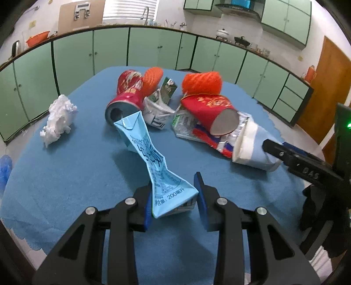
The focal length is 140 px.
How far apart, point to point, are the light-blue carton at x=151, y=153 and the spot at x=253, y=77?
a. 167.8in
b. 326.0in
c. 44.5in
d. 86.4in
d
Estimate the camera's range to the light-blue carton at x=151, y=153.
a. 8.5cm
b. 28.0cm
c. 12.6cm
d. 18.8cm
c
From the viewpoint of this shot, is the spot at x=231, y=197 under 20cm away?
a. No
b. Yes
b
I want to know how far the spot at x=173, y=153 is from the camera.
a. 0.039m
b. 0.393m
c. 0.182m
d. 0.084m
c
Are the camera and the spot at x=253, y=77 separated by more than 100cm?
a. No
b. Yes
b
